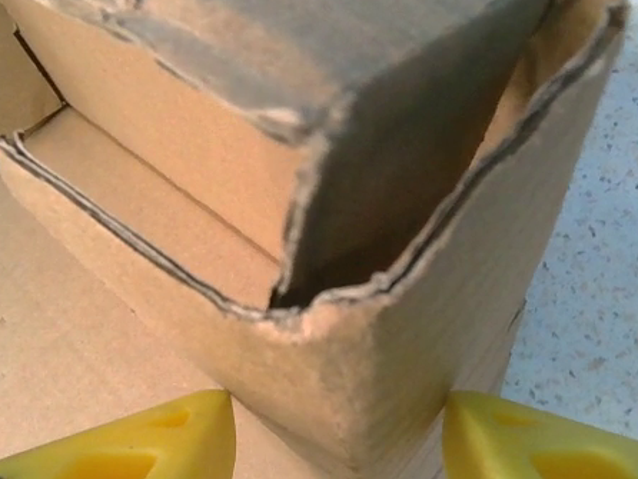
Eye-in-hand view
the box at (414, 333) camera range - 69 mm
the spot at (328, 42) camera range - 66 mm
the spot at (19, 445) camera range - 239 mm
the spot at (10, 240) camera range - 291 mm
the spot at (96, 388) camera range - 243 mm
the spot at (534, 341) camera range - 201 mm
